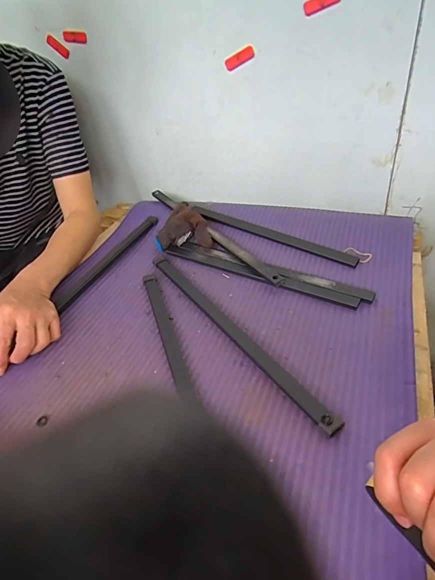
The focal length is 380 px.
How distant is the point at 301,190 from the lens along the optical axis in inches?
34.66

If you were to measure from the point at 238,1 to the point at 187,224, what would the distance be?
411 millimetres

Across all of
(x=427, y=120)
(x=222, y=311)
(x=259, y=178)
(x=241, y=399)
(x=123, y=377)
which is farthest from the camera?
(x=259, y=178)

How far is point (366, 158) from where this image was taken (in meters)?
0.75

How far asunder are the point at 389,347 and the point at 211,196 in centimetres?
63.1

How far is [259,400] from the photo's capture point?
47.6 centimetres

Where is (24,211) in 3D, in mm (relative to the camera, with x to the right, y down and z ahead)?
(-456, -186, 898)

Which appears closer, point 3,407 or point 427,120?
point 3,407

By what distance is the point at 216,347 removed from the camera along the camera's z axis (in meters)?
0.56

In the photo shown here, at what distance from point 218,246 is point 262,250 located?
94 mm

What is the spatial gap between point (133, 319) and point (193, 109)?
0.50m

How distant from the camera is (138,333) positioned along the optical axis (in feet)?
1.98

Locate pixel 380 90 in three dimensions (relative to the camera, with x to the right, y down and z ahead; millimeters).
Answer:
(300, -367, 700)

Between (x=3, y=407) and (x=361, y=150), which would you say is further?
(x=361, y=150)

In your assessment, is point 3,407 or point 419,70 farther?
point 419,70

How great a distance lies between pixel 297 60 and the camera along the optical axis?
693 millimetres

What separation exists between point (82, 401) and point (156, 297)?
21.8 centimetres

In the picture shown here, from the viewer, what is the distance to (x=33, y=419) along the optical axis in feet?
1.60

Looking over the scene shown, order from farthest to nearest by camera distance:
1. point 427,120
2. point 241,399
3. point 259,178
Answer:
point 259,178
point 427,120
point 241,399

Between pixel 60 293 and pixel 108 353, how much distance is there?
19.0 centimetres

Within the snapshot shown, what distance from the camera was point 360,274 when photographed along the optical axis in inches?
26.44

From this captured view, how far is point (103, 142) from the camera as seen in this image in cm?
99.9

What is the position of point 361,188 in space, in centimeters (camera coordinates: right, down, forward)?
(31.2, -22.0, 82.2)
